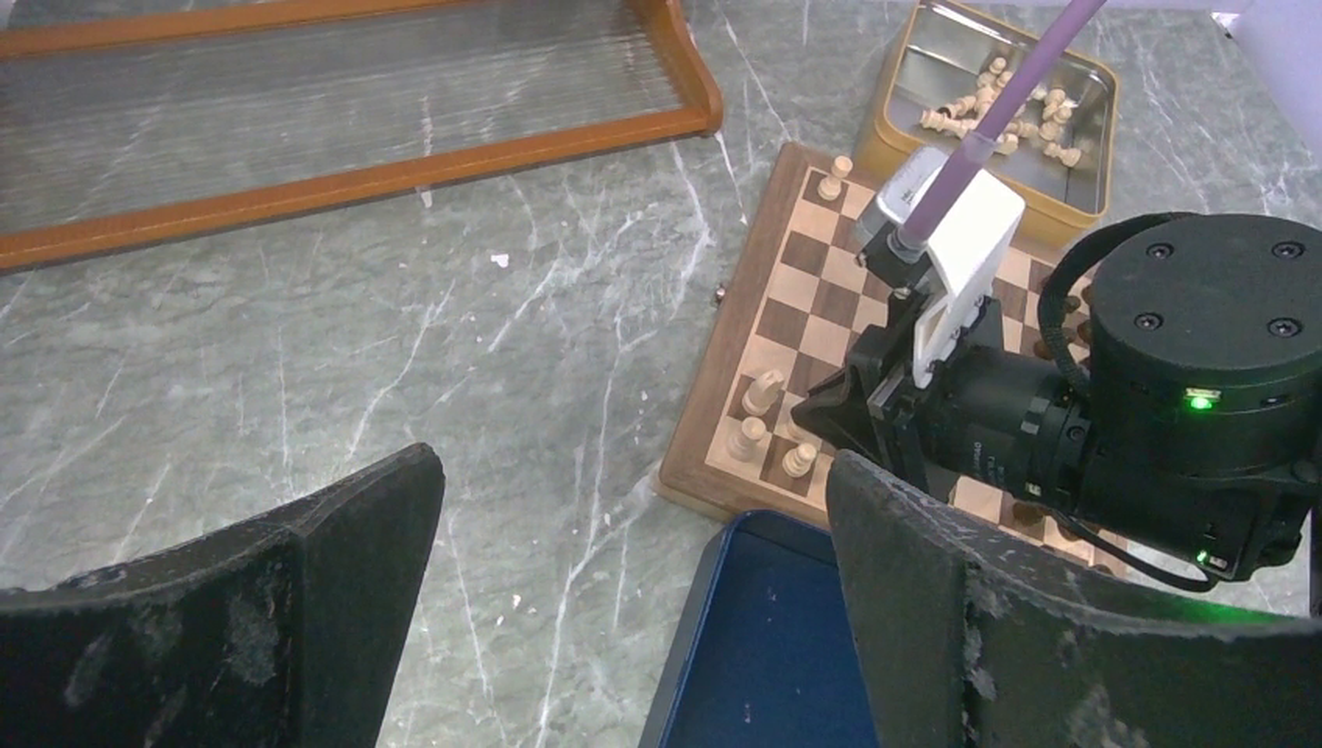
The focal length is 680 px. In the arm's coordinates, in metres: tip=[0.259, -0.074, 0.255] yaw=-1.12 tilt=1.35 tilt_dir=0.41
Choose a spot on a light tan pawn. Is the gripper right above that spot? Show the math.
Light tan pawn: pixel (745, 437)
Where the gripper would land: (573, 607)
Error right in the picture: about 0.092 m
Error up in the picture: about 0.094 m
Picture right, in the arm's axes = (cos(yaw), sin(yaw)) = (cos(-1.12), sin(-1.12)) = (0.436, -0.900)
Picture up, in the arm's axes = (-sin(yaw), cos(yaw)) = (0.900, 0.436)
Move = error right * picture right + error up * picture up = 0.092 * (0.436, -0.900) + 0.094 * (0.900, 0.436) = (0.125, -0.042) m
Goal = tip + move = (0.259, -0.074) + (0.125, -0.042) = (0.384, -0.116) m
Distance to move = sqrt(0.125^2 + (-0.042)^2) = 0.132 m
Lined up (within 0.02 m)? 0.132 >= 0.02, so no
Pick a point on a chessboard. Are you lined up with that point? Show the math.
Chessboard: pixel (805, 299)
Where the gripper would land: (573, 607)
Error right in the picture: about 0.140 m
Error up in the picture: about 0.198 m
Picture right, in the arm's axes = (cos(yaw), sin(yaw)) = (cos(-1.12), sin(-1.12)) = (0.436, -0.900)
Picture up, in the arm's axes = (-sin(yaw), cos(yaw)) = (0.900, 0.436)
Move = error right * picture right + error up * picture up = 0.140 * (0.436, -0.900) + 0.198 * (0.900, 0.436) = (0.239, -0.040) m
Goal = tip + move = (0.259, -0.074) + (0.239, -0.040) = (0.498, -0.114) m
Distance to move = sqrt(0.239^2 + (-0.040)^2) = 0.242 m
Lined up (within 0.02 m)? 0.242 >= 0.02, so no
